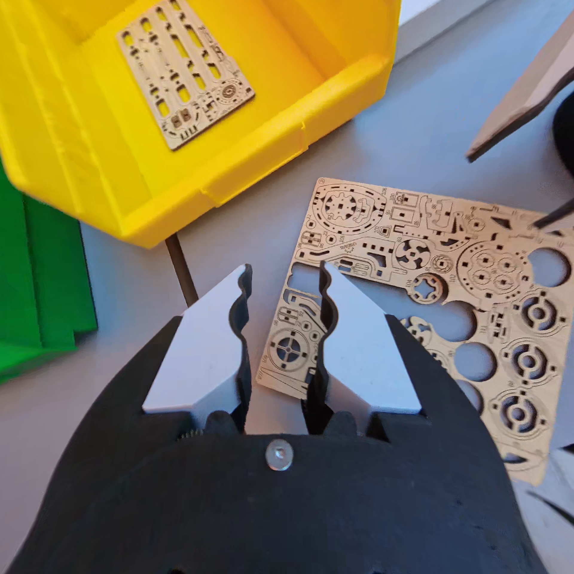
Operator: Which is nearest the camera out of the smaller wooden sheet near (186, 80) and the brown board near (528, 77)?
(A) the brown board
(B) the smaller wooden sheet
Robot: (A) the brown board
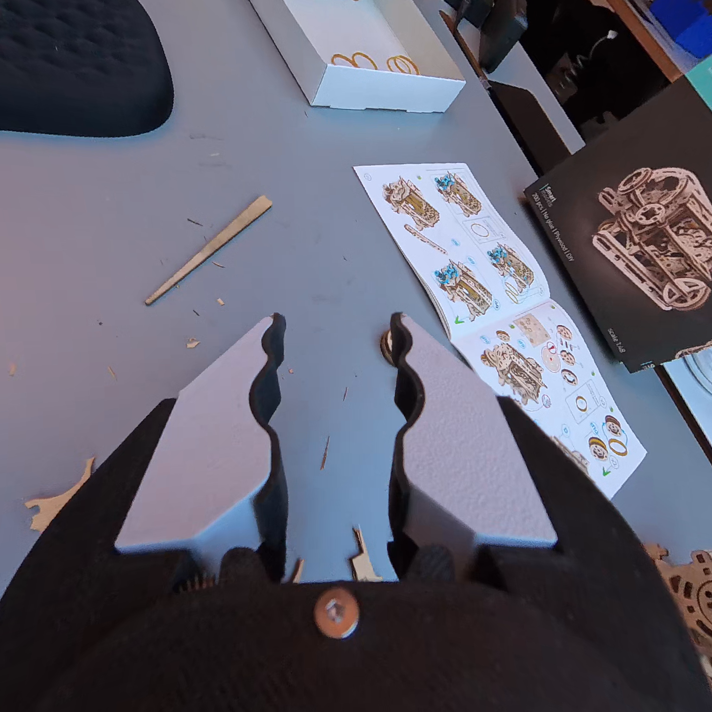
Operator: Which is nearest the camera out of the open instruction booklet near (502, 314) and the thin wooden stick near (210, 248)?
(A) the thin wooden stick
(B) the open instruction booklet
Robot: (A) the thin wooden stick
